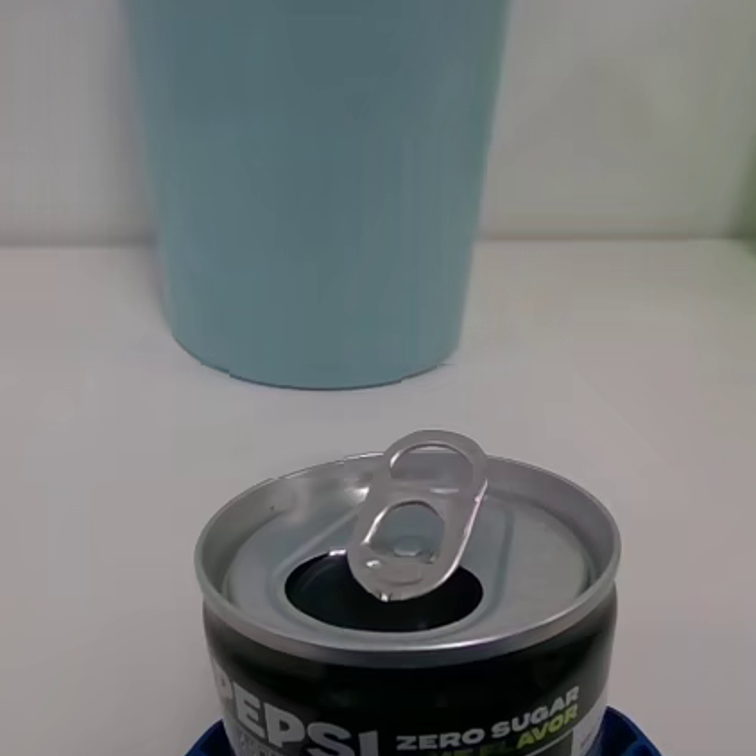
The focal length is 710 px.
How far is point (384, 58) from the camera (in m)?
0.23
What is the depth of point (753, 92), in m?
0.47
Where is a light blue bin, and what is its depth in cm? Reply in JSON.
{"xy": [314, 122], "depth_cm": 24.4}
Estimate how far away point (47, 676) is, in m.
0.18
